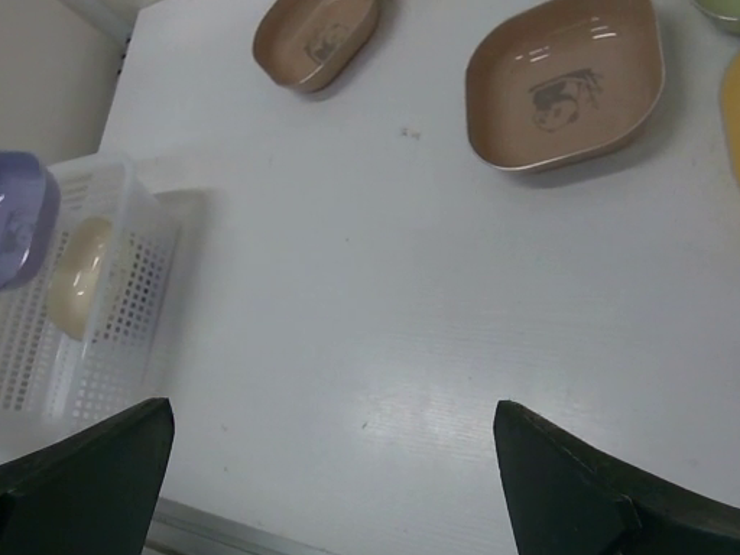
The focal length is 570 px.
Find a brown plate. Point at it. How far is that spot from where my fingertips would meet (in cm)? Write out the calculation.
Where the fingertips would meet: pixel (330, 414), depth ≈ 14.9 cm
Brown plate: pixel (565, 78), depth ≈ 45.5 cm
Ahead = object depth - fingertip depth = 45.5 - 14.9 = 30.6 cm
Right of the fingertips ≈ 17.8 cm
Down from the fingertips ≈ -23.2 cm
Straight-line distance = √(ahead² + right² + down²) = √(30.6² + 17.8² + (-23.2)²) = 42.3 cm
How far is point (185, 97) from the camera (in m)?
0.751
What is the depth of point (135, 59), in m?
0.852
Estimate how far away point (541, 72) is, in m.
0.469
